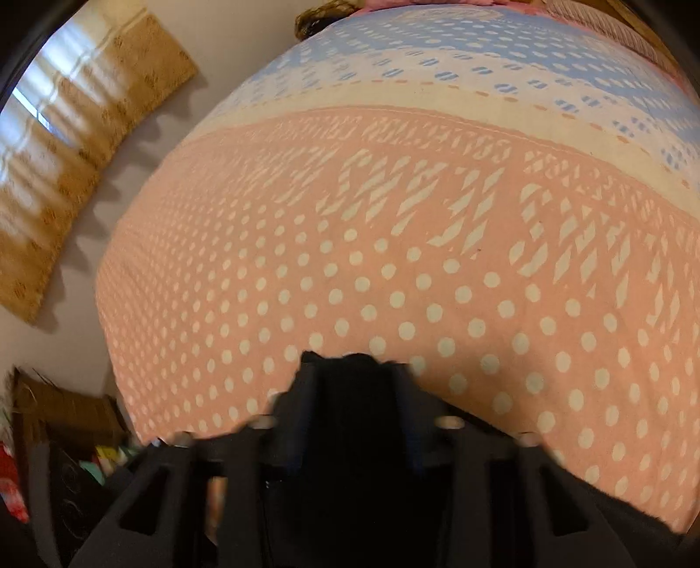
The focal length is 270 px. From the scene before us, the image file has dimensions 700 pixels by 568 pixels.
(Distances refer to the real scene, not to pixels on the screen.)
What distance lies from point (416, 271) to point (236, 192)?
210 millimetres

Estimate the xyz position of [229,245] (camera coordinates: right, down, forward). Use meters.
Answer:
(-0.109, -0.048, 0.214)

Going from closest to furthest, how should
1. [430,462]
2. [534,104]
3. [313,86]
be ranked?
1. [430,462]
2. [534,104]
3. [313,86]

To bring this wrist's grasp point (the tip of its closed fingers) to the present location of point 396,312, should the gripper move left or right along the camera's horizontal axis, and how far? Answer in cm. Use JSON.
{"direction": "right", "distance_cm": 2.2}

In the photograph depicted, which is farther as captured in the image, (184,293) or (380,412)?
(184,293)

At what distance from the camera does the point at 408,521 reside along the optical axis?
83 millimetres

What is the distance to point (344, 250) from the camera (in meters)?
0.172

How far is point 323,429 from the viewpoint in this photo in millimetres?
114

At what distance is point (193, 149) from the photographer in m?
0.377

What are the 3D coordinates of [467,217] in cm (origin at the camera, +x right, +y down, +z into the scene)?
(7.0, -5.1, 15.0)

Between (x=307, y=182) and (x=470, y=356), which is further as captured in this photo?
(x=307, y=182)

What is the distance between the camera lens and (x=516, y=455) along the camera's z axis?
2.40 inches

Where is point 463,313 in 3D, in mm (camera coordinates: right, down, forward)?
(55, 6, 128)

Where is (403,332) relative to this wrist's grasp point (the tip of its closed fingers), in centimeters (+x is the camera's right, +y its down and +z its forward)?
(2.5, -2.0, 0.8)

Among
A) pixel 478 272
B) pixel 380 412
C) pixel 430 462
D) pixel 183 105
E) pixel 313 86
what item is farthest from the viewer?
pixel 183 105

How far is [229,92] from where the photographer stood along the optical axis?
3.512 feet

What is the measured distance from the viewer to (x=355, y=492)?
0.318ft

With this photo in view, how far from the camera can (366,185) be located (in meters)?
0.187

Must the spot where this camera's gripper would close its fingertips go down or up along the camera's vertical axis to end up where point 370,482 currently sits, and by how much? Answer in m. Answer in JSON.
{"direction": "down", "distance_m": 0.042}

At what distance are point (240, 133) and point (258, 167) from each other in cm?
14.2

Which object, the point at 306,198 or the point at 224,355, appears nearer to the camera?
the point at 224,355

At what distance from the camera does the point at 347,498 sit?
0.316ft

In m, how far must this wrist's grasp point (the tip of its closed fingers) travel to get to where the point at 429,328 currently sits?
0.044

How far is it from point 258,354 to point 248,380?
0.019 m

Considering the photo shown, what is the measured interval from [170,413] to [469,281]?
9.83 inches

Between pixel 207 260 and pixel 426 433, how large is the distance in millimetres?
229

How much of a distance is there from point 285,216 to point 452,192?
5.01 inches
